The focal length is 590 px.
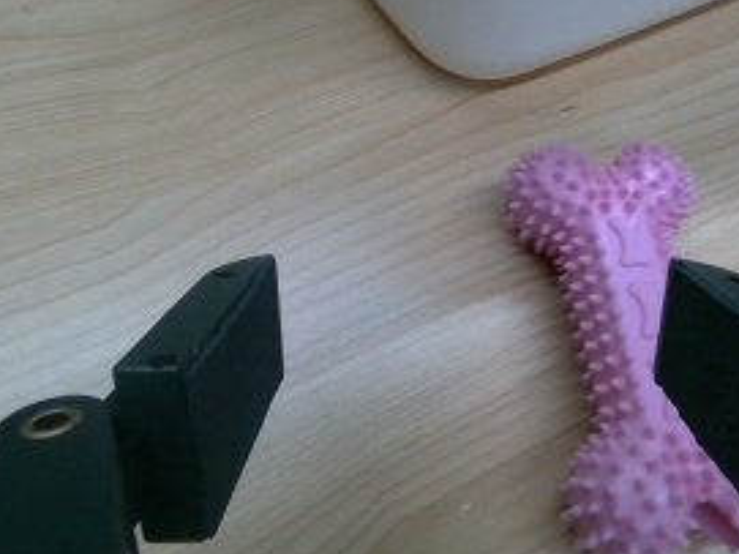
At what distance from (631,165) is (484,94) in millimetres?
70

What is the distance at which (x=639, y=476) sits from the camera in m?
0.130

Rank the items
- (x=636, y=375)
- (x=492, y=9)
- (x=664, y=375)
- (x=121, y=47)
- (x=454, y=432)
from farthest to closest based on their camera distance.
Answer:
(x=121, y=47), (x=492, y=9), (x=454, y=432), (x=636, y=375), (x=664, y=375)

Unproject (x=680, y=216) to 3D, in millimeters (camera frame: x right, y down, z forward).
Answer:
(91, -17, 165)

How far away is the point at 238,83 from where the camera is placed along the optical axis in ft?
0.707

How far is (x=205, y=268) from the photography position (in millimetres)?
183

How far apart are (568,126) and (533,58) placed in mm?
28

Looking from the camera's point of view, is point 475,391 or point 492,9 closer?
point 475,391

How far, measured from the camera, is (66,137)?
20.3cm

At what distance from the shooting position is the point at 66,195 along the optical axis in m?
0.193

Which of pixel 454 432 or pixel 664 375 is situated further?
pixel 454 432

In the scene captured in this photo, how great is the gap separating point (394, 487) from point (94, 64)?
17.9 cm

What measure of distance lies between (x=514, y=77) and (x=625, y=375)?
0.421 ft

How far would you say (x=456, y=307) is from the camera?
0.587 ft

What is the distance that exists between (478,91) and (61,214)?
0.483 ft

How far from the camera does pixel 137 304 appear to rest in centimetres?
17.7

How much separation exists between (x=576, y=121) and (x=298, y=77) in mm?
104

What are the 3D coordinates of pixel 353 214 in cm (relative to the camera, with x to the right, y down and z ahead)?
(-0.5, -2.0, 19.3)

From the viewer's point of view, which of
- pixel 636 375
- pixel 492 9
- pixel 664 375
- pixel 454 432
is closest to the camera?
pixel 664 375

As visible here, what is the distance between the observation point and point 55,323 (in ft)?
0.572

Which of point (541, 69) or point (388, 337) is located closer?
point (388, 337)

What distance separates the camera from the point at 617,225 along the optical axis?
0.158 m

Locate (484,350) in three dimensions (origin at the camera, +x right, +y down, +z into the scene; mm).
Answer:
(34, 22, 173)
